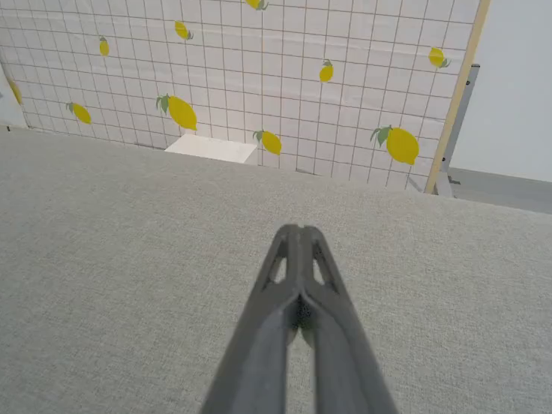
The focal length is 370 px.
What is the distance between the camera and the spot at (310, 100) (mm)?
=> 885 millimetres or so.
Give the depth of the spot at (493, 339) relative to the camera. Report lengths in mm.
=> About 255 millimetres.
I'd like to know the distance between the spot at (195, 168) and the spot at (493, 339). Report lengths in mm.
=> That's roughly 354 millimetres.
